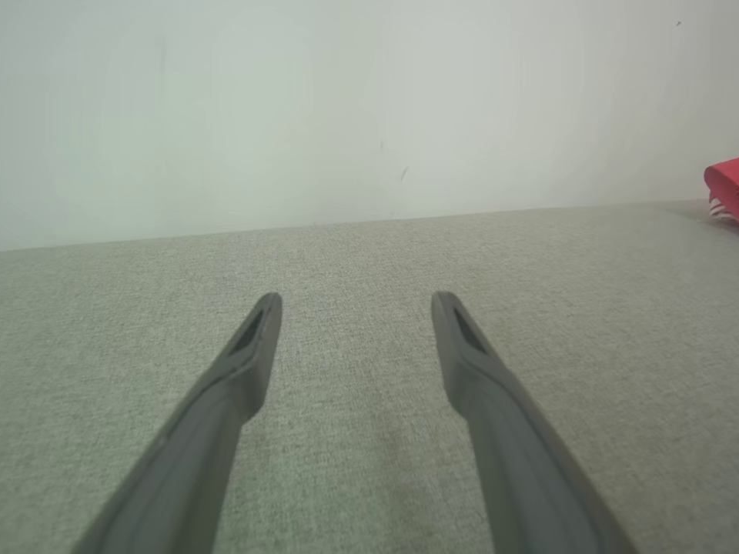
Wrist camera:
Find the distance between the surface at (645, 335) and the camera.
about 0.206 meters
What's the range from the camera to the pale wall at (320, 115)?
about 0.449 meters
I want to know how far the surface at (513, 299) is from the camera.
about 0.229 meters
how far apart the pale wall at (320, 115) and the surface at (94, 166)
about 0.263 meters
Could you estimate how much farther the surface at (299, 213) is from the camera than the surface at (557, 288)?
about 0.253 meters
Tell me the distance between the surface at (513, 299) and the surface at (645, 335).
about 0.071 meters
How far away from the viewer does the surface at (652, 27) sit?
about 0.513 meters
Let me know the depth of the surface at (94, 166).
about 0.401 meters
